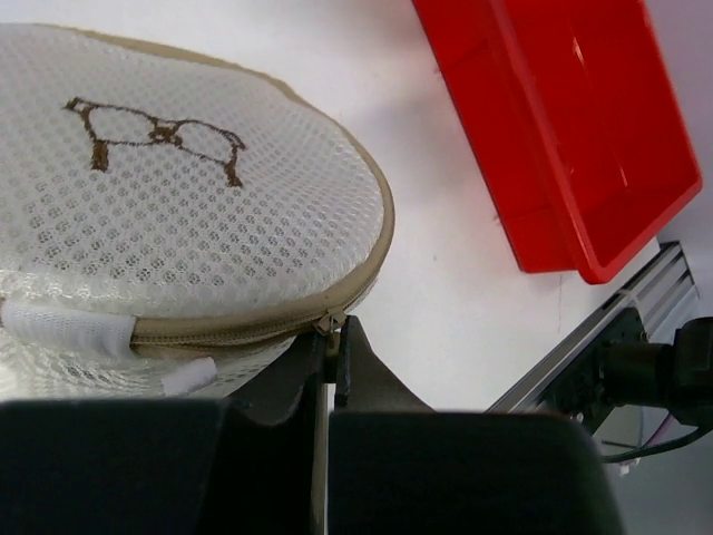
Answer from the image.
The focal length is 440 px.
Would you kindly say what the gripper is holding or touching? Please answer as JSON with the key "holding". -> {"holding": "zipper pull of the mesh bag"}
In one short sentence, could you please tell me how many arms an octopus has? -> An octopus has eight arms.
what depth is point (x=312, y=385) at
(in cm) Round it. Leave out the unit. -> 9
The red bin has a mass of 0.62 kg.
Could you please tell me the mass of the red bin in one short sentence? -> The red bin has a mass of 0.62 kg.
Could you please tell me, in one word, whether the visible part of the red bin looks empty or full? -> Empty
At what distance from the camera does the bag located at (x=167, y=190) appear? (in cm) Round it. Leave out the unit. -> 13
what depth is point (x=661, y=456) at
(in cm) Round it. Leave out the unit. -> 53
Tell me how far it is between point (x=626, y=93) and the bag located at (x=167, y=190). (in cm) Round it. Leave out the unit. -> 55
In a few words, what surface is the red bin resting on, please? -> A white tabletop
